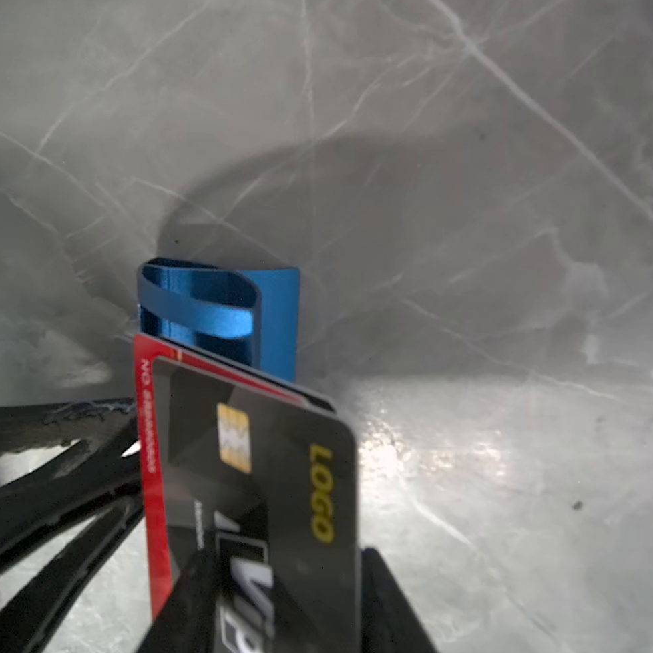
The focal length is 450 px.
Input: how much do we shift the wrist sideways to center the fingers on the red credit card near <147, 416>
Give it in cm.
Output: Left by 3.0 cm.
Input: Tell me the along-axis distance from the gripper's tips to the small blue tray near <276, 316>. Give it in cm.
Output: 5.2 cm.
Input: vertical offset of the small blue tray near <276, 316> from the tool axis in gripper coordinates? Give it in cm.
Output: Up by 3.1 cm.
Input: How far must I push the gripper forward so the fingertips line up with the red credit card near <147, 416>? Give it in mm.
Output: 21 mm.
